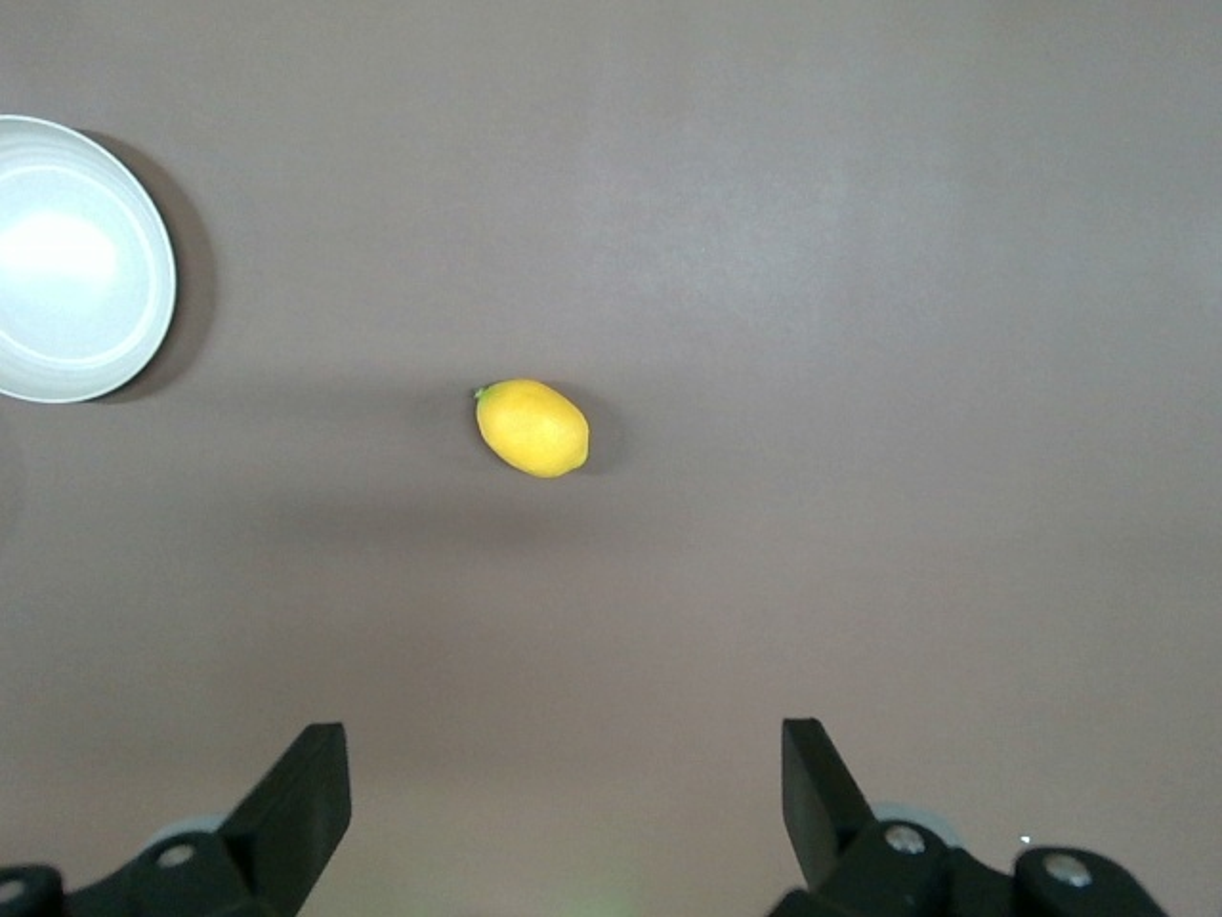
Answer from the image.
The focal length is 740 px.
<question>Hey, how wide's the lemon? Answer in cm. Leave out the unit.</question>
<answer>7.8</answer>
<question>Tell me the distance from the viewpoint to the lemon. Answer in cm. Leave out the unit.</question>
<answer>52.2</answer>
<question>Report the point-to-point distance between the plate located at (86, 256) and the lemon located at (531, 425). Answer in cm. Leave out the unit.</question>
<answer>35.9</answer>
